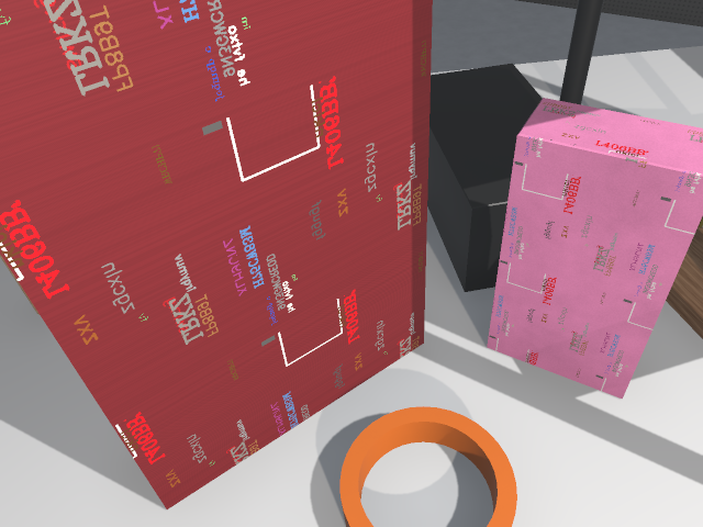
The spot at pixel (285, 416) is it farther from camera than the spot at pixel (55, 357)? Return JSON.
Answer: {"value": false}
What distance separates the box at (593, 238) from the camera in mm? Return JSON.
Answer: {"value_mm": 315}
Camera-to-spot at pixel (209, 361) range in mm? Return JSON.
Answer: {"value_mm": 301}
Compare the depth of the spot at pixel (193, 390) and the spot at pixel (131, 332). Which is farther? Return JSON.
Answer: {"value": "spot at pixel (193, 390)"}
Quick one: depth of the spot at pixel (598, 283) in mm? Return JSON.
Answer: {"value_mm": 333}
